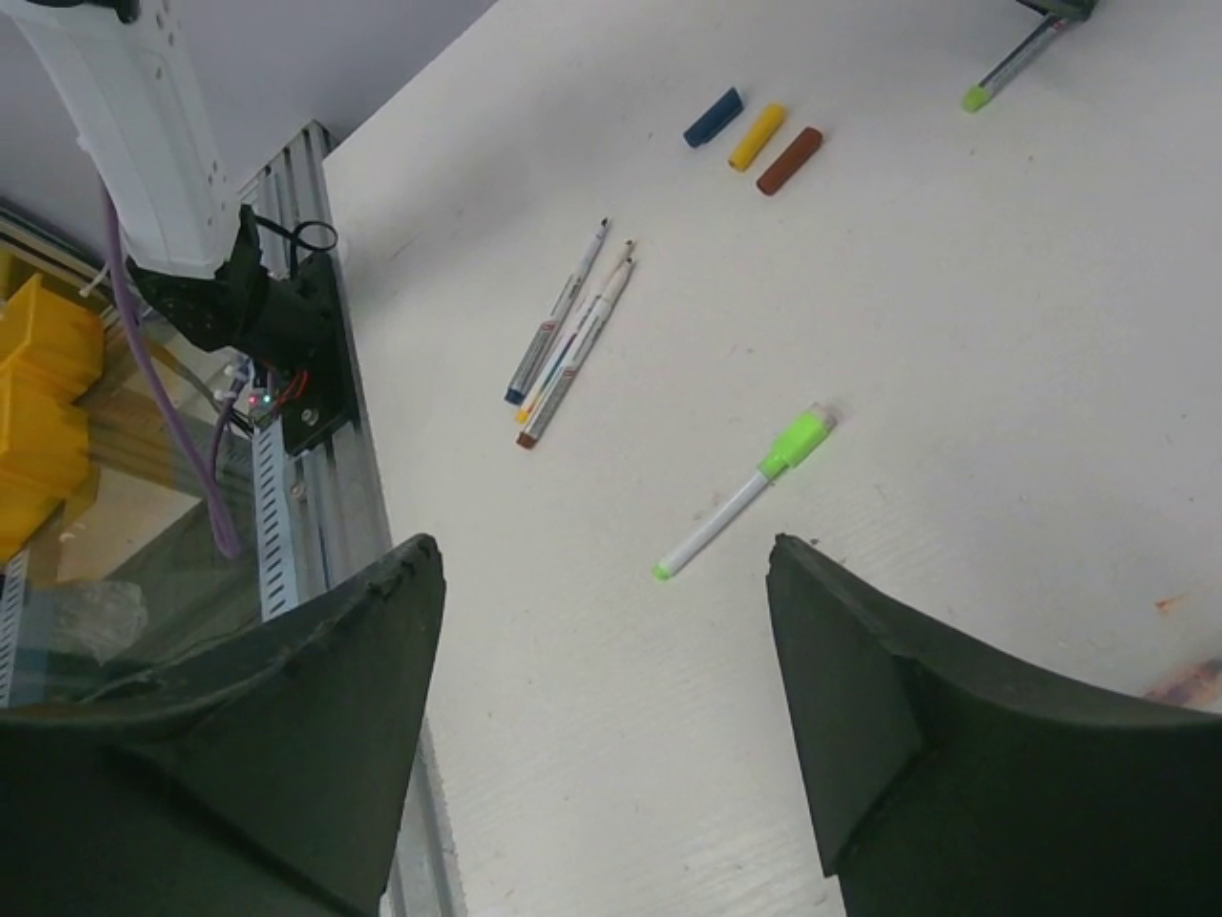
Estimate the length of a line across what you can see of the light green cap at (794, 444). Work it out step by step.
Physical size ≈ 4.1 cm
Endpoints: (765, 475), (828, 411)
Size in the image = √((828 − 765)² + (475 − 411)²) = 90 px
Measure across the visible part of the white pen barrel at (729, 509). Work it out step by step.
Physical size ≈ 6.6 cm
Endpoints: (665, 571), (765, 476)
Size in the image = √((765 − 665)² + (571 − 476)²) = 138 px
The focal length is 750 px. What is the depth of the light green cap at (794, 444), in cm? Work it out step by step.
Depth = focal length × physical size / size in the image = 750 × 4.1 / 90 = 34.2 cm
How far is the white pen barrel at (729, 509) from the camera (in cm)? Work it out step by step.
Depth = focal length × physical size / size in the image = 750 × 6.6 / 138 = 35.9 cm
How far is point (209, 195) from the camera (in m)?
0.45
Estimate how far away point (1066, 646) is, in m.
0.27
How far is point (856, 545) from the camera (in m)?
0.33
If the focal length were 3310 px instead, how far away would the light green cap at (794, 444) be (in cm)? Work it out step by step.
Depth = focal length × physical size / size in the image = 3310 × 4.1 / 90 = 150.8 cm
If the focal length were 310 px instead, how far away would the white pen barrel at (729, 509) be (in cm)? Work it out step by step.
Depth = focal length × physical size / size in the image = 310 × 6.6 / 138 = 14.8 cm
